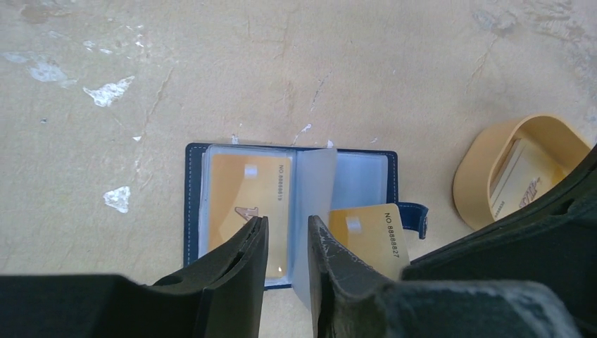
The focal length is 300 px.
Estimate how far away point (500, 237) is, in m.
0.12
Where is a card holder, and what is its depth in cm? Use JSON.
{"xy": [363, 174], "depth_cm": 22.6}
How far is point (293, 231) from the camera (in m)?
0.21
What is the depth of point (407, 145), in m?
0.25
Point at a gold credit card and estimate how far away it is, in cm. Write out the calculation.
Pixel: (249, 184)
Edge pixels: (208, 214), (288, 217)
Size in the image = sqrt((288 - 208)**2 + (217 - 214)**2) = 80 px
True size ~ 5.4 cm
Depth = focal length * true size / size in the image = 300 * 5.4 / 80 = 20.2 cm
